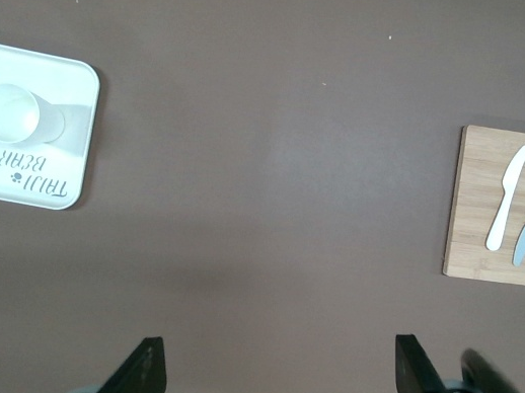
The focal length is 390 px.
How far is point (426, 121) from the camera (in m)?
0.613
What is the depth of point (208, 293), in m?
0.599
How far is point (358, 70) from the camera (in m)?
0.604
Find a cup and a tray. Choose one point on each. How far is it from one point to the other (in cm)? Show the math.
Cup: pixel (13, 115), depth ≈ 53.7 cm
Tray: pixel (33, 174), depth ≈ 57.4 cm
Offset across the image ≈ 7.9 cm
Depth offset = 57.4 − 53.7 = 3.7 cm
Straight-line distance = √(offset across the image² + depth offset²) = √(7.9² + 3.7²) = 8.7 cm
